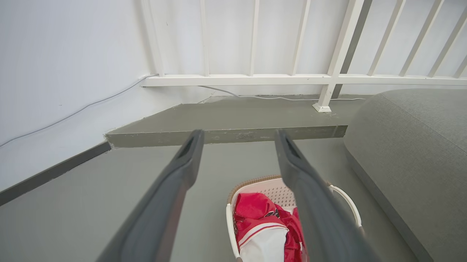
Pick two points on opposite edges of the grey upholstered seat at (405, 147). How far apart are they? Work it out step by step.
Physical span ≈ 42.0 cm
Edge pixels: (405, 89), (405, 239)
Apparent span = 239 - 89 = 150 px
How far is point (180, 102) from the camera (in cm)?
94.4
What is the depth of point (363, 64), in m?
0.991
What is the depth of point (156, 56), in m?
0.705
